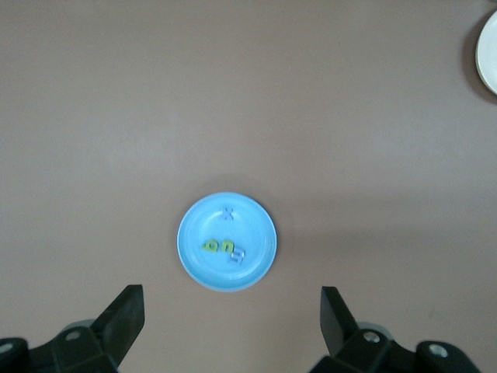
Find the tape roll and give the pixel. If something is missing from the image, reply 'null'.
null
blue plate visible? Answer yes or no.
Yes.
